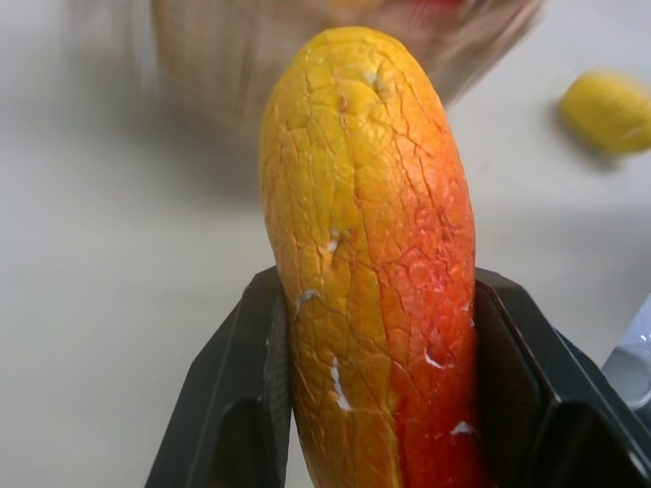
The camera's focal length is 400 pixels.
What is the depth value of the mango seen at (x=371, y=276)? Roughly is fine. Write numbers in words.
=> six centimetres
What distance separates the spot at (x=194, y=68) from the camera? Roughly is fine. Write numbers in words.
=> nineteen centimetres
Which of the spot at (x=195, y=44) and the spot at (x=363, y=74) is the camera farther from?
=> the spot at (x=195, y=44)
